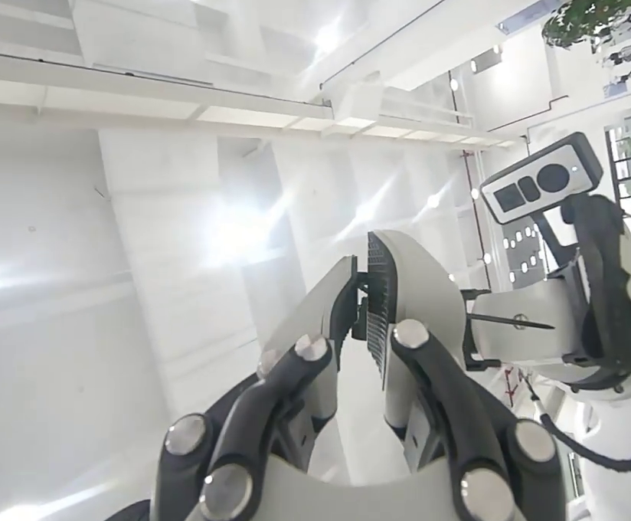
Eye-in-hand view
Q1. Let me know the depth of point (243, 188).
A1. Roughly 600.8 centimetres.

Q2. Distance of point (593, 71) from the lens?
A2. The depth is 542.7 centimetres.

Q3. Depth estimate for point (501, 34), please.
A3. 462.5 centimetres.

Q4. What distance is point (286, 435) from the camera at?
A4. About 8.0 centimetres from the camera.

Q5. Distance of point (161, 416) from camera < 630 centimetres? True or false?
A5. True

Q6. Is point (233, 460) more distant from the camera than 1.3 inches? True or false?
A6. True

